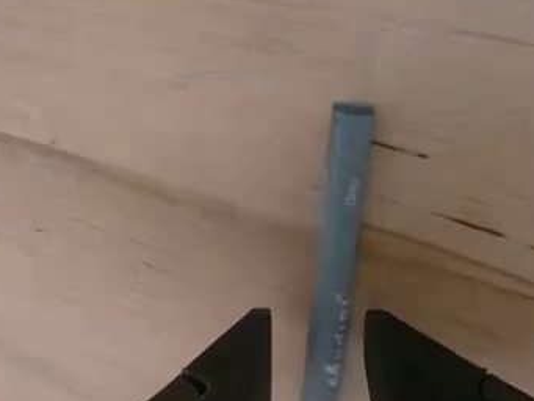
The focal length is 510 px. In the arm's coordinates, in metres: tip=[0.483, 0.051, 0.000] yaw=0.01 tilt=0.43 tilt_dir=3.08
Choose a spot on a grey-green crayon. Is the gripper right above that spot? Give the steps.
Grey-green crayon: at (334, 284)
Spot straight below the gripper: (325, 328)
Offset right in the picture ≈ 0.002 m
Offset up in the picture ≈ 0.011 m
Picture right, in the arm's axes = (cos(yaw), sin(yaw)) = (cos(0.01), sin(0.01)) = (1.000, 0.010)
Picture up, in the arm's axes = (-sin(yaw), cos(yaw)) = (-0.010, 1.000)
Move = offset right × picture right + offset up × picture up = 0.002 × (1.000, 0.010) + 0.011 × (-0.010, 1.000) = (0.002, 0.011) m
New position = tip + move = (0.483, 0.051) + (0.002, 0.011) = (0.485, 0.062) m
Length of the move = √(0.002² + 0.011²) = 0.011 m
Lined up (within 0.02 m)? 0.011 < 0.02, so yes
